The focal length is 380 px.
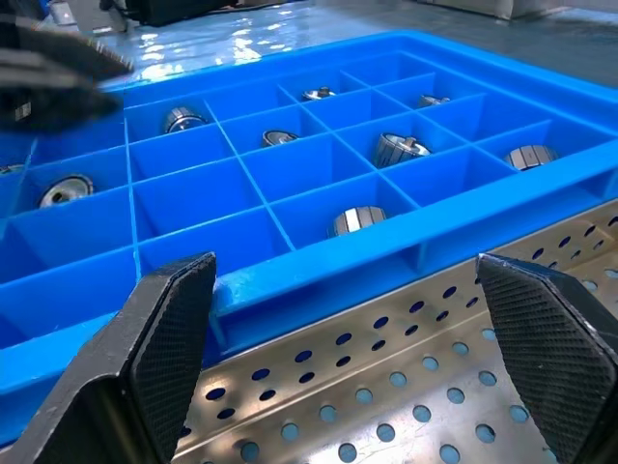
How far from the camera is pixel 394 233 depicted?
11.9 centimetres

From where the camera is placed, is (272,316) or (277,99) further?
(277,99)

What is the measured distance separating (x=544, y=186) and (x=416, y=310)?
0.063 metres

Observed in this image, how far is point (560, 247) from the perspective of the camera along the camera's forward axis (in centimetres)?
15.6

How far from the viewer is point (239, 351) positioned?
0.112 m

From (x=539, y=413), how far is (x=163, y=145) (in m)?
0.220

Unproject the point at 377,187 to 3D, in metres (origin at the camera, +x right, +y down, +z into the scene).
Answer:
(0.035, -0.022, 0.180)

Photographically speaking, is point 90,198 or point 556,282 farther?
point 90,198

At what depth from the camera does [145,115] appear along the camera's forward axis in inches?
10.54

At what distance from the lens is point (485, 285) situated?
0.100 m

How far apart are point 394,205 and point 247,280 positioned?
90 millimetres

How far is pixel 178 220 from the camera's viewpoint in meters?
0.198

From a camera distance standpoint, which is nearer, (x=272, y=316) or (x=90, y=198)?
(x=272, y=316)

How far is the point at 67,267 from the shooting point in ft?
0.448

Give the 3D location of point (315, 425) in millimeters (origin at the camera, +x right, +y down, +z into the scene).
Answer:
(4, 68, 134)

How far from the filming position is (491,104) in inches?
9.26

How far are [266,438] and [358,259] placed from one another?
2.86 inches

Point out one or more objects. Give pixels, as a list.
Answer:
- blue tray wall [319, 280]
